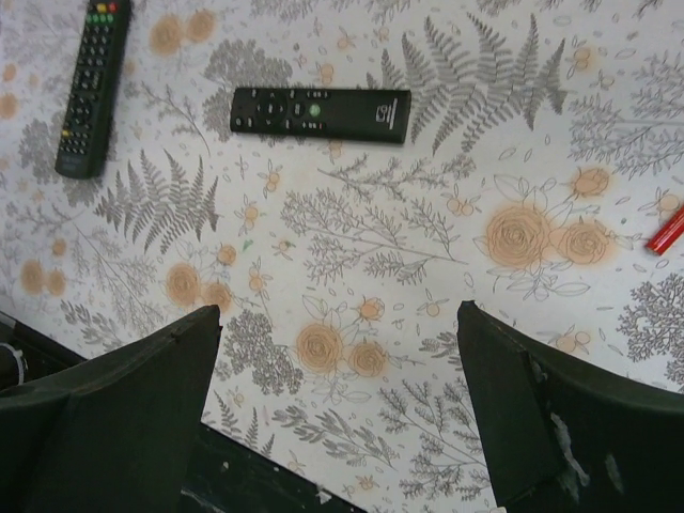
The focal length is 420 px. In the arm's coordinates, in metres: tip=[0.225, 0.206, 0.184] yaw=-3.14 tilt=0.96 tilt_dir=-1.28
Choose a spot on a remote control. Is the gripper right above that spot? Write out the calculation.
Remote control: pixel (359, 114)
Where the gripper would land: (429, 294)
Error right in the picture ≈ -0.048 m
Error up in the picture ≈ 0.132 m
Picture right, in the arm's axes = (cos(yaw), sin(yaw)) = (cos(-3.14), sin(-3.14)) = (-1.000, -0.002)
Picture up, in the arm's axes = (-sin(yaw), cos(yaw)) = (0.002, -1.000)
Move = error right × picture right + error up × picture up = -0.048 × (-1.000, -0.002) + 0.132 × (0.002, -1.000) = (0.048, -0.132) m
New position = tip + move = (0.225, 0.206) + (0.048, -0.132) = (0.273, 0.074) m
Distance to move = √(0.048² + (-0.132)²) = 0.140 m
Lined up (within 0.02 m)? 0.140 ≥ 0.02, so no
